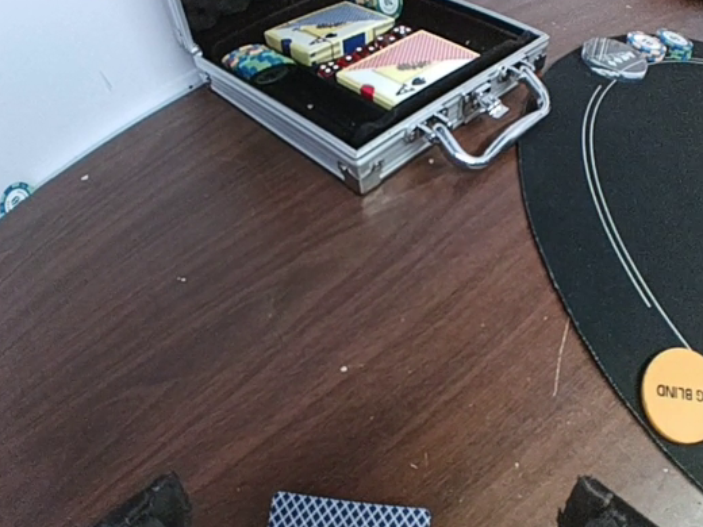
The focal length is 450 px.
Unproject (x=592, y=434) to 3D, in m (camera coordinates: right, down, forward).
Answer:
(0.108, 0.077, 0.175)

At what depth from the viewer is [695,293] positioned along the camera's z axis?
0.202 metres

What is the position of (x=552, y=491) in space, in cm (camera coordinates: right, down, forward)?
(8.5, 9.7, 16.4)

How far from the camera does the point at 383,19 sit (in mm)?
348

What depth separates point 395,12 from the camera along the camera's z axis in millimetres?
377

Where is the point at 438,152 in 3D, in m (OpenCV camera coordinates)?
(0.056, -0.072, 0.285)

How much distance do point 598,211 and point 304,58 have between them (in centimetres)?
23.9

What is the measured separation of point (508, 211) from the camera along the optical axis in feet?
0.822

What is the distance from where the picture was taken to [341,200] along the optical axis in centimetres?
27.0

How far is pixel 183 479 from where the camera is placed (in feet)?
0.612

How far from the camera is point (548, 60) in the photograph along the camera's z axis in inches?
13.35

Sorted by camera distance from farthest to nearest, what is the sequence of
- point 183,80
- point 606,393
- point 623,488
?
point 183,80, point 606,393, point 623,488

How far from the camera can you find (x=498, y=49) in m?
0.287

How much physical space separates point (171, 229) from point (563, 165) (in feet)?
0.829

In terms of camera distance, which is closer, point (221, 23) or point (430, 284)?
point (430, 284)

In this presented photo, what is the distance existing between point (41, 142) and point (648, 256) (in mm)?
474

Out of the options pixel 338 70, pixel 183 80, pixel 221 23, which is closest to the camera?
pixel 338 70

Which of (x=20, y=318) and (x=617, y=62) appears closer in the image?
(x=20, y=318)

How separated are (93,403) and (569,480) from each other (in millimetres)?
239

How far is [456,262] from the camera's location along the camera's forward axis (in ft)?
0.771

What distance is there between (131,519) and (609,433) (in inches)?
7.54

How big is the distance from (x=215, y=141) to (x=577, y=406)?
0.956 ft
